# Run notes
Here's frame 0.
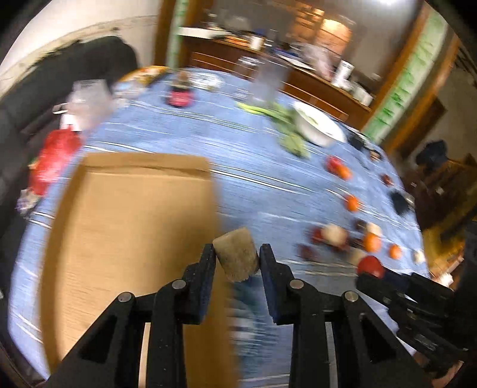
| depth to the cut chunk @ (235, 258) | 11.0 centimeters. |
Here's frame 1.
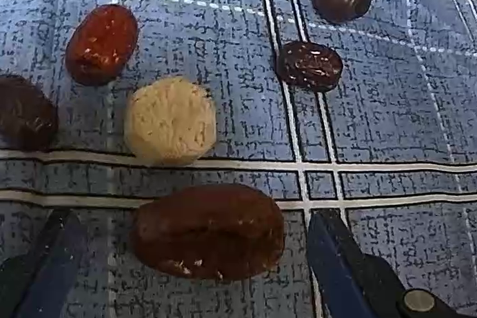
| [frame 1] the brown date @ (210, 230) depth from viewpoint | 11.6 centimeters. |
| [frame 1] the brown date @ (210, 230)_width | 2.8 centimeters. |
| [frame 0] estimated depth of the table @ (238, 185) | 28.0 centimeters. |
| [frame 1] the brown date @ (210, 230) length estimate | 4.6 centimeters. |
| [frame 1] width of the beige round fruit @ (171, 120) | 2.9 centimeters. |
